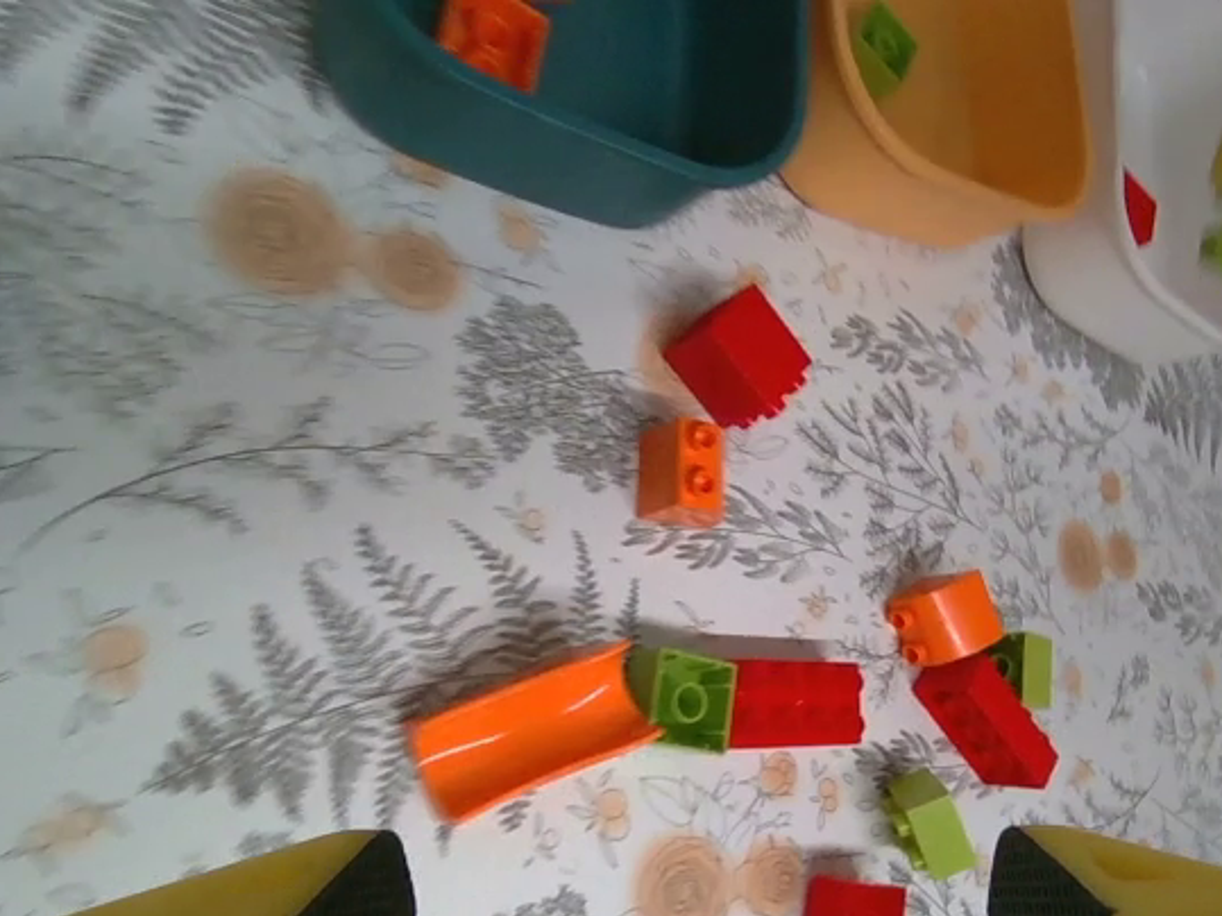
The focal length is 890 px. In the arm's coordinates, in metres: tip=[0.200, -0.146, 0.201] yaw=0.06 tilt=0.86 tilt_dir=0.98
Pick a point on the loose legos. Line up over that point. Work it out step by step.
Loose legos: pixel (794, 704)
Going straight down, the gripper lands at: (311, 779)
Error right in the picture ≈ 0.162 m
Error up in the picture ≈ 0.019 m
Picture right, in the arm's axes = (cos(yaw), sin(yaw)) = (cos(0.06), sin(0.06)) = (0.998, 0.060)
Picture up, in the arm's axes = (-sin(yaw), cos(yaw)) = (-0.060, 0.998)
Move = error right × picture right + error up × picture up = 0.162 × (0.998, 0.060) + 0.019 × (-0.060, 0.998) = (0.161, 0.029) m
Target = tip + move = (0.200, -0.146) + (0.161, 0.029) = (0.361, -0.117) m
Length of the move = √(0.161² + 0.029²) = 0.164 m
Lined up already (within 0.02 m)? 0.164 ≥ 0.02, so no
